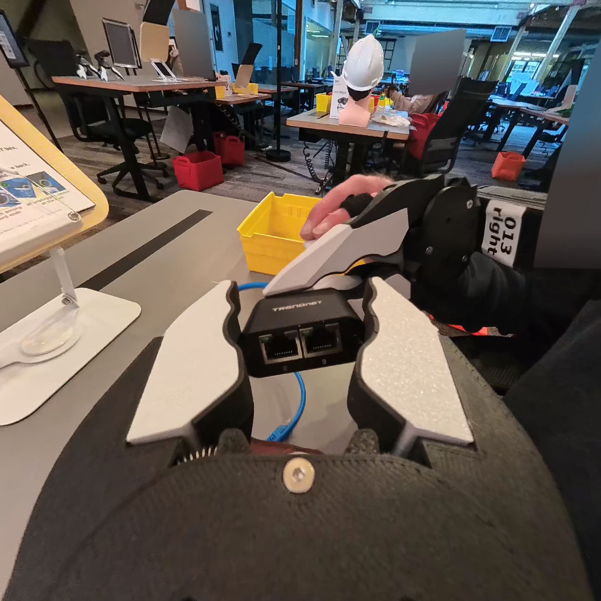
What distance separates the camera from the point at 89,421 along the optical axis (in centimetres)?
6.2

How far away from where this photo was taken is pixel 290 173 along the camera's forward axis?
128.76 inches

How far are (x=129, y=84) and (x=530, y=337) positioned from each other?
2.594 meters

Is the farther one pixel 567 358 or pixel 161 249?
pixel 161 249

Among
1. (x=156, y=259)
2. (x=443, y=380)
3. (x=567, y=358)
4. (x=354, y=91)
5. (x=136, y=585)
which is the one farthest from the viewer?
(x=354, y=91)

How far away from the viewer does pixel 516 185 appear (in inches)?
138.19

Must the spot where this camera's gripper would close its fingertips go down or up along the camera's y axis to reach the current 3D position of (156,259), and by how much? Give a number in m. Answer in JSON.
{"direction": "up", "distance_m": 0.083}

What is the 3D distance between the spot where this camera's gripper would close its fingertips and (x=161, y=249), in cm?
58.0

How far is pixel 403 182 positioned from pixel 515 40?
8.117m

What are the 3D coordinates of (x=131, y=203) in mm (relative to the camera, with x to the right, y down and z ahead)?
(-1563, -894, 2333)

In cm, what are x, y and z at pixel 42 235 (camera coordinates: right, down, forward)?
(-31.2, -7.9, 30.5)

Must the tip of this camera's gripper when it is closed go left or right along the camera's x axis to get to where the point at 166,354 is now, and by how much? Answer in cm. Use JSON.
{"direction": "left", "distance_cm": 4.3}

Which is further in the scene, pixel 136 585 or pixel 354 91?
pixel 354 91

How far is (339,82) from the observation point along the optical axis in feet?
5.277

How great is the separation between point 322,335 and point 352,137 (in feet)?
6.007

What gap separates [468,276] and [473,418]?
0.277 metres

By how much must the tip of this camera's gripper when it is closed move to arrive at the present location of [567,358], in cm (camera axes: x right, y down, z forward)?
(25.2, 6.5, 9.6)

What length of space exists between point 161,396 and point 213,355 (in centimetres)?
1.8

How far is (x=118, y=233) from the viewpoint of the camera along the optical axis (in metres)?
0.646

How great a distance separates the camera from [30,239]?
11.63 inches

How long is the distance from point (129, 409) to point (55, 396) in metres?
0.406

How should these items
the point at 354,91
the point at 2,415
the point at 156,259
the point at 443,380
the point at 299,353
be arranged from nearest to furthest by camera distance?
the point at 443,380
the point at 299,353
the point at 2,415
the point at 156,259
the point at 354,91

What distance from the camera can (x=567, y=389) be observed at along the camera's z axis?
226 millimetres

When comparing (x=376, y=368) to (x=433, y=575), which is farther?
(x=376, y=368)

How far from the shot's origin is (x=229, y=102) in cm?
264.4

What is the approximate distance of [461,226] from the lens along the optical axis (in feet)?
0.583

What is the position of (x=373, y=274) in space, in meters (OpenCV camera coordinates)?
(0.052, -0.019, 0.179)
